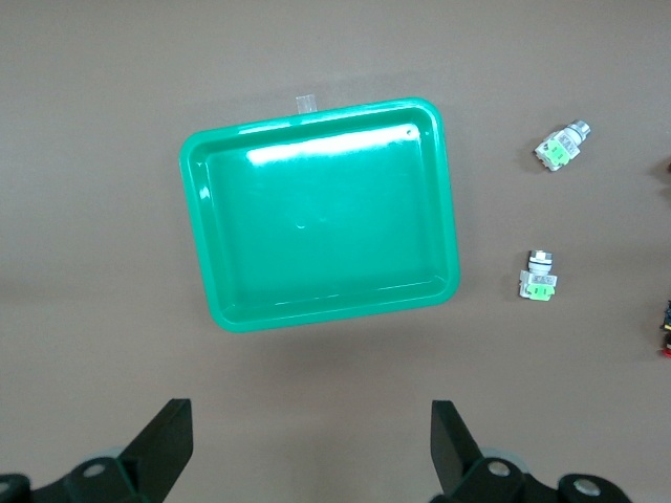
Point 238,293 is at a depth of 22.4 in.
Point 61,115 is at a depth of 21.0 in.
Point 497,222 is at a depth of 21.7 in.
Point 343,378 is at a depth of 23.5 in.
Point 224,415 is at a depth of 24.1 in.
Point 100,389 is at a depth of 23.9 in.
